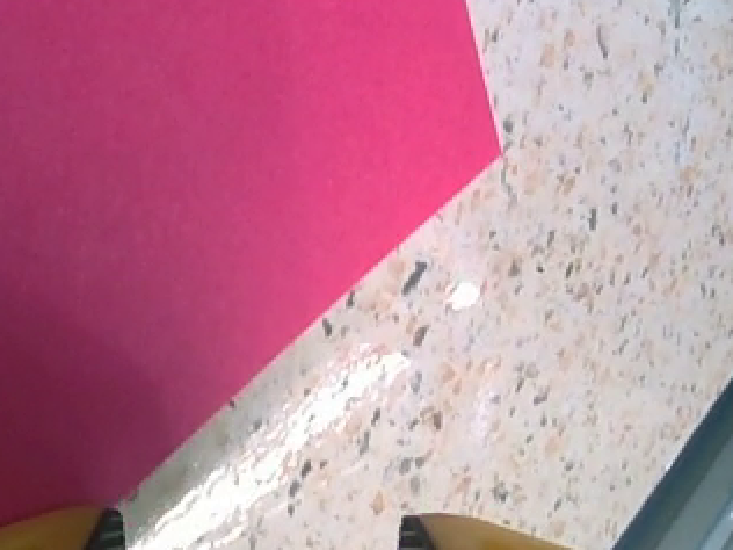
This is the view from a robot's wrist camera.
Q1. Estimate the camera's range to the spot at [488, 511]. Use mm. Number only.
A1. 157

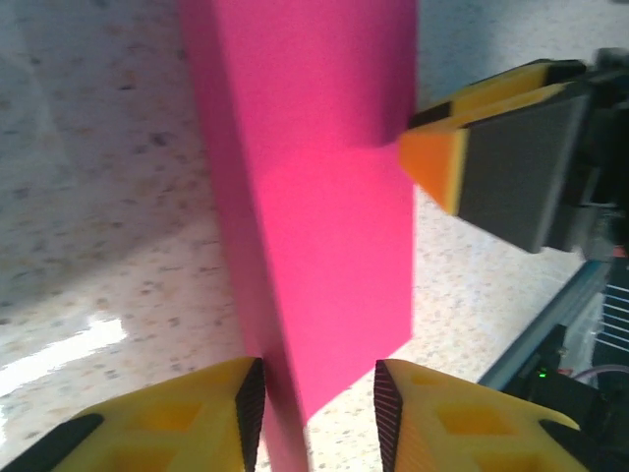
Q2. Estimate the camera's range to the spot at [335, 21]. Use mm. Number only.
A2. 143

